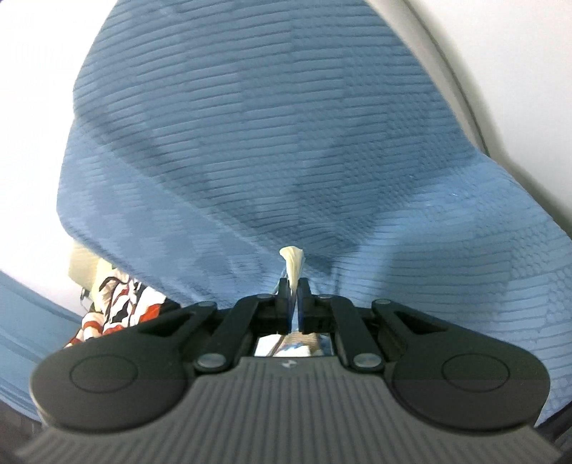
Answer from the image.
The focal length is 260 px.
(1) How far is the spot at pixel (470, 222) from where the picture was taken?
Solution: 0.301 meters
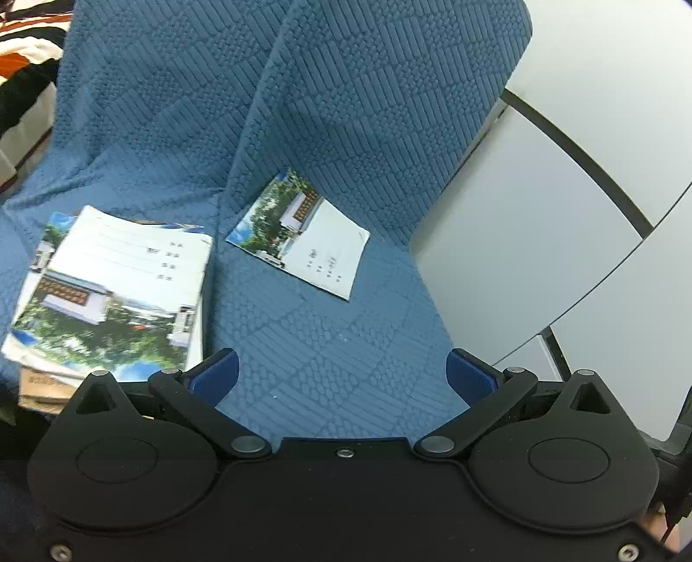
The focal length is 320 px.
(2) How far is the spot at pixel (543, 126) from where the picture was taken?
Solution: 0.444 meters
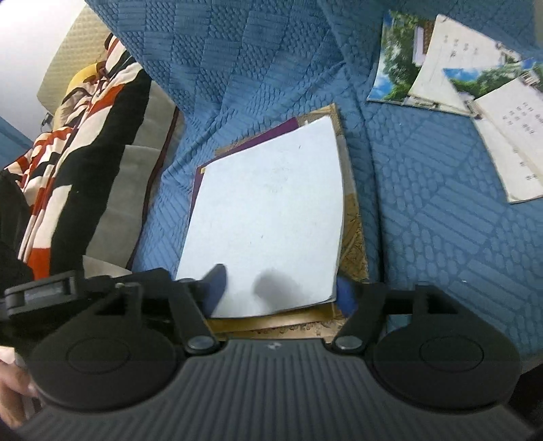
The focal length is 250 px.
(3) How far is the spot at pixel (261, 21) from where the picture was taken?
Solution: 0.300 meters
